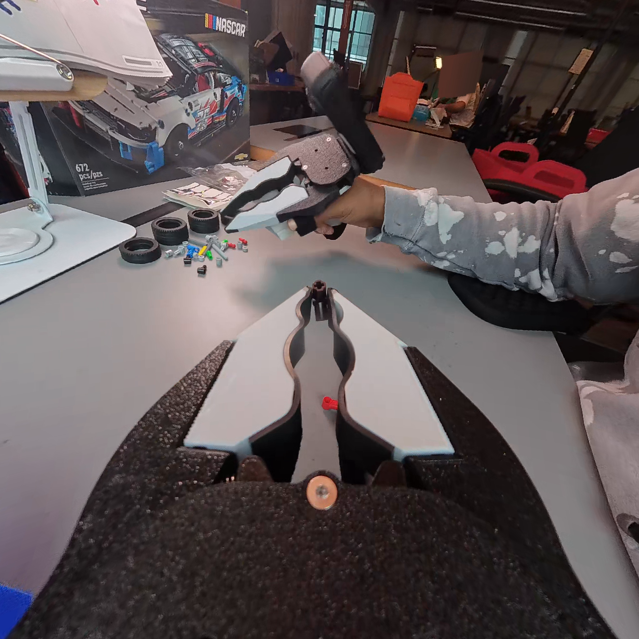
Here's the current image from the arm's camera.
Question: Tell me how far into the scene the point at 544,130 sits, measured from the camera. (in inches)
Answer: 155.5in

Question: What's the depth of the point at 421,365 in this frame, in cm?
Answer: 8.7cm

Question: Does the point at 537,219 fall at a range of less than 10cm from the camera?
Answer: no

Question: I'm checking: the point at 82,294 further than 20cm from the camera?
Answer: yes

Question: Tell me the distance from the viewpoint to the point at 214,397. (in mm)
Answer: 75mm

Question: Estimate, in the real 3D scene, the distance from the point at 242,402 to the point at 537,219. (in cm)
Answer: 41.5cm

